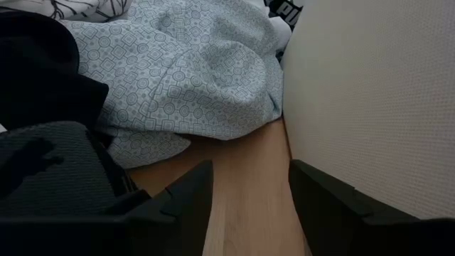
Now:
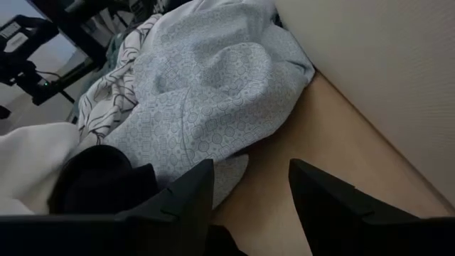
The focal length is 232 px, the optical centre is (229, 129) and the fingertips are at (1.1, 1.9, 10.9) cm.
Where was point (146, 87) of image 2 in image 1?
[147, 12]
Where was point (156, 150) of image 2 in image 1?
[117, 77]
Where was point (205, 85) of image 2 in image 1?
[203, 58]
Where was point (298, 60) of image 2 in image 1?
[275, 98]
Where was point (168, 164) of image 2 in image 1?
[122, 99]
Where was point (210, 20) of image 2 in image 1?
[239, 9]
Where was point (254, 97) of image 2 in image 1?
[239, 102]
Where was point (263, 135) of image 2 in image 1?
[219, 136]
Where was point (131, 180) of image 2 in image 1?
[77, 87]
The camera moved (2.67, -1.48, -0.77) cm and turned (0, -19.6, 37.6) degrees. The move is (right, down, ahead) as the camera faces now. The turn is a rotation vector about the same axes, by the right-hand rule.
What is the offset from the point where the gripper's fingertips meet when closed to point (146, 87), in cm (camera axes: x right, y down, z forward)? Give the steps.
In image 1: (147, 12)
Lens distortion: small
Without the rotation = (147, 12) rotated by (0, 19.6, -37.6) degrees = (176, 67)
Shift in x = 176 - 146 = 30 px
Pixels from centre = 176 - 229 = -53 px
Depth = (focal length · move right - pixels from centre · move ahead) / shift = (232 · 2.67 - (-53) · (-0.77)) / 30 = (619.44 - 40.81) / 30 = 578.63 / 30 = 19.3 cm
Right of the camera = (x - centre x) · depth / focal length = (146 - 229) · 19.3 / 232 = -6.9 cm
Down from the camera = (y - centre y) · depth / focal length = (87 - 129) · 19.3 / 232 = -3.5 cm
From the fingertips = (right, down, depth) - fingertips = (-6.9, -3.5, 19.3) - (1.1, 1.9, 10.9) = (-8.0, -5.4, 8.4) cm
Between the fingers? no
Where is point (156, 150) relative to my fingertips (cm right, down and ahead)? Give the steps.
In image 1: (117, 77)
Lens distortion: small
Without the rotation = (117, 77) rotated by (0, 19.6, -37.6) degrees = (192, 130)
Shift in x = 192 - 156 = 36 px
Pixels from centre = 192 - 229 = -37 px
Depth = (focal length · move right - pixels from centre · move ahead) / shift = (232 · 2.67 - (-37) · (-0.77)) / 36 = (619.44 - 28.49) / 36 = 590.95 / 36 = 16.4 cm
Right of the camera = (x - centre x) · depth / focal length = (156 - 229) · 16.4 / 232 = -5.2 cm
Down from the camera = (y - centre y) · depth / focal length = (150 - 129) · 16.4 / 232 = 1.5 cm
From the fingertips = (right, down, depth) - fingertips = (-5.2, 1.5, 16.4) - (1.1, 1.9, 10.9) = (-6.3, -0.4, 5.5) cm
Between the fingers? no
